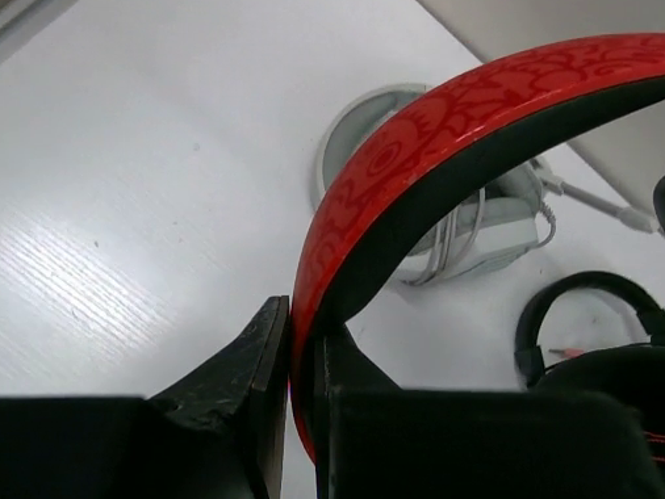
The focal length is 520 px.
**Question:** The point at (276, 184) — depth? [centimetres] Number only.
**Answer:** 45.7

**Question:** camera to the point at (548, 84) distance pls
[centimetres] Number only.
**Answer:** 9.9

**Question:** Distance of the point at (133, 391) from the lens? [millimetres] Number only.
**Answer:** 390

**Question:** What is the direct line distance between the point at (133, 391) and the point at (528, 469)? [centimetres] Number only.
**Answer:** 40.3

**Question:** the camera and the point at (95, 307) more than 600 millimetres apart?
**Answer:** No

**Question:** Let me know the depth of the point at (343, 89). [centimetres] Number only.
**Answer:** 49.5

